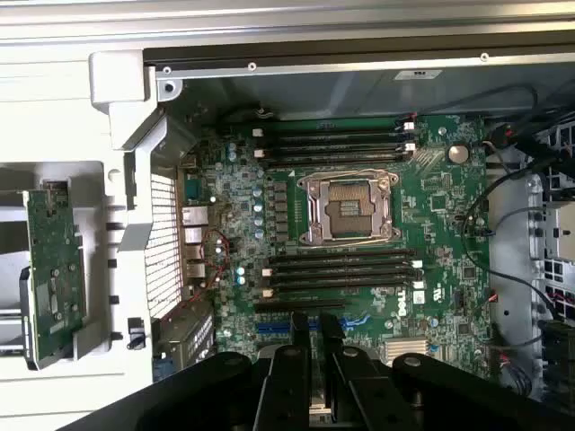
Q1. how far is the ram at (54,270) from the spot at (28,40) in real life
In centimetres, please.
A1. approx 25.1 centimetres

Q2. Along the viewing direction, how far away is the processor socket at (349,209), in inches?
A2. Roughly 14.1 inches.

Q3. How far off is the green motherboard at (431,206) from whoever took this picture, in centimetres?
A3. Close to 35.9 centimetres.

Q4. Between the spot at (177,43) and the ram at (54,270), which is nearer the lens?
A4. Should be the ram at (54,270).

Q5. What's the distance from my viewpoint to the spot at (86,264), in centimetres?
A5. I'd say 36.7 centimetres.

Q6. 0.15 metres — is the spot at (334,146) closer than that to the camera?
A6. Nope

